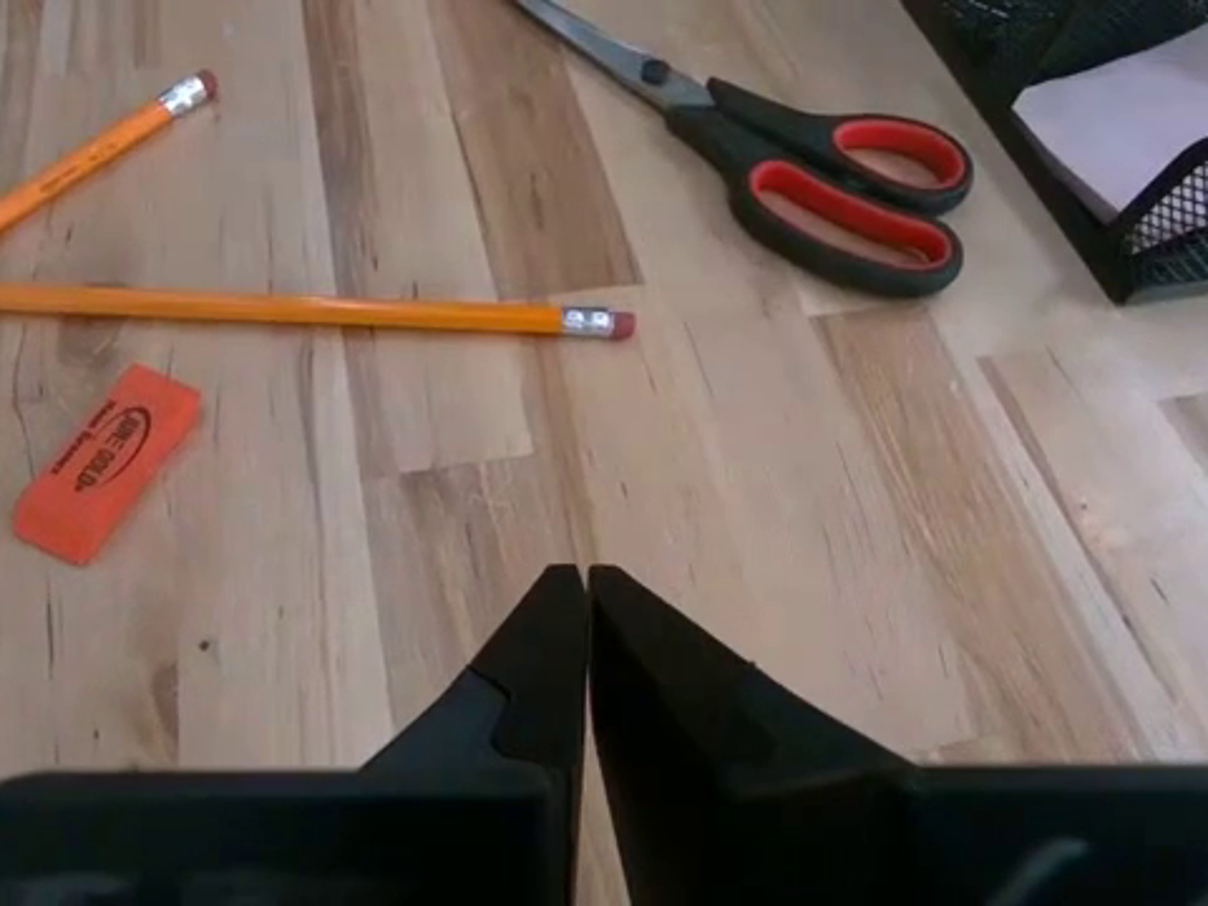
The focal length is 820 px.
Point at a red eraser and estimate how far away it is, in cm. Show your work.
Pixel: (79, 499)
Edges: (41, 546), (171, 380)
Size in the image = √((171 − 41)² + (546 − 380)²) = 211 px
True size ≈ 4.9 cm
Distance from the camera = focal length × true size ÷ size in the image = 820 × 4.9 ÷ 211 = 19.0 cm
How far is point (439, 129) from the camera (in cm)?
26.0
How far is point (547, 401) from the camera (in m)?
0.213
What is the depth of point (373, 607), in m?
0.184
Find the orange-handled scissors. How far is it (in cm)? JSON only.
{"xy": [783, 152], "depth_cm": 25.5}
